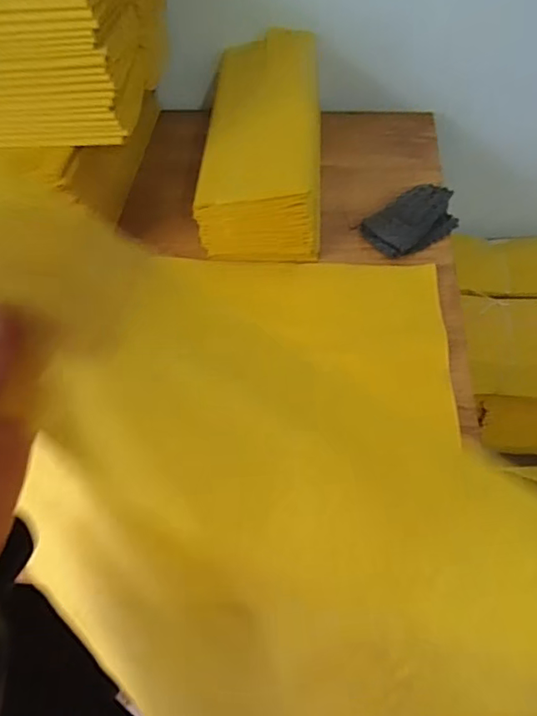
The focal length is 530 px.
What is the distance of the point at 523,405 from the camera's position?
2.643 feet

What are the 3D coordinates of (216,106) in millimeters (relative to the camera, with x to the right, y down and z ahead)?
(-64, -309, 647)

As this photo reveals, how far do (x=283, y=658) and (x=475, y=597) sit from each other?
0.18 m

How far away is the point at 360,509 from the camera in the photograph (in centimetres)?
50.7

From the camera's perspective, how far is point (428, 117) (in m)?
0.73

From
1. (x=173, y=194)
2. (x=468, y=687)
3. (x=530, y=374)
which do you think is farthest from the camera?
(x=530, y=374)

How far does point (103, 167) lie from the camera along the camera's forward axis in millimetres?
584

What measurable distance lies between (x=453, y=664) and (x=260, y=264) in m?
0.42

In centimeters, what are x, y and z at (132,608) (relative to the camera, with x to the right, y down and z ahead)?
(-11.2, 20.6, 43.2)

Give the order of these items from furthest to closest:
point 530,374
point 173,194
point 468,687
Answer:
point 530,374, point 173,194, point 468,687

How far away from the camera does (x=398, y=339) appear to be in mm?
531

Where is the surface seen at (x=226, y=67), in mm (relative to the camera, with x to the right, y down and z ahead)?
(-55, -380, 688)

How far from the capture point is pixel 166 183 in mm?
695

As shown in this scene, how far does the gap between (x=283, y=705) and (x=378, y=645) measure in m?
0.10

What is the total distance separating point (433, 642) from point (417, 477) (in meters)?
0.14

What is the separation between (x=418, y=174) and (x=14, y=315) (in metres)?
0.67

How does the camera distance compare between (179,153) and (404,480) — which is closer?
(404,480)

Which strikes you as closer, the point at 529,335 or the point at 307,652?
the point at 307,652

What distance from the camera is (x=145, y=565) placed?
0.45 metres

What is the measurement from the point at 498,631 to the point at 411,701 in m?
0.10

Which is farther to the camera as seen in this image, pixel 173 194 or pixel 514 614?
pixel 173 194

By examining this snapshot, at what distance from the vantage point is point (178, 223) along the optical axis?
64.5cm

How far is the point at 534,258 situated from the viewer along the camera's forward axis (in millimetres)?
846
